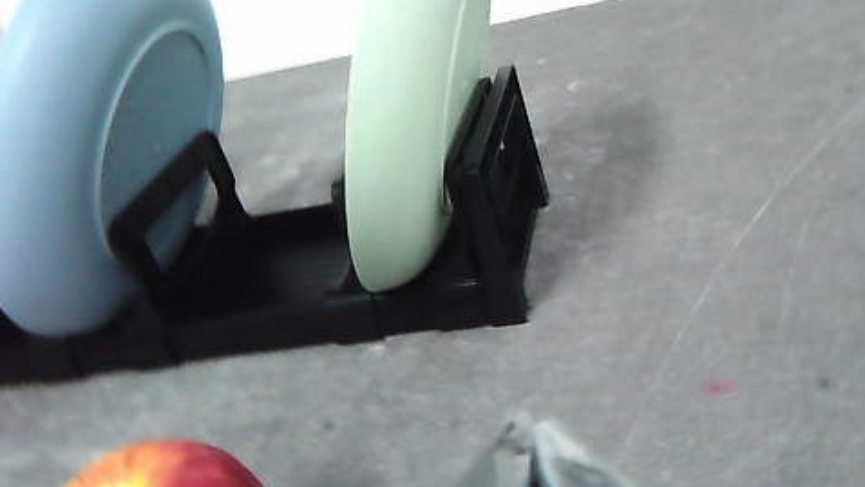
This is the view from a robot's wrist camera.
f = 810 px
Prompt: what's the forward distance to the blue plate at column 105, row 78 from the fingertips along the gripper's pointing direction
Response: Approx. 23 cm

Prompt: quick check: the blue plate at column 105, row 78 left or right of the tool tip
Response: Left

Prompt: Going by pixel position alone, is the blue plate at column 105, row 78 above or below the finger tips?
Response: Above

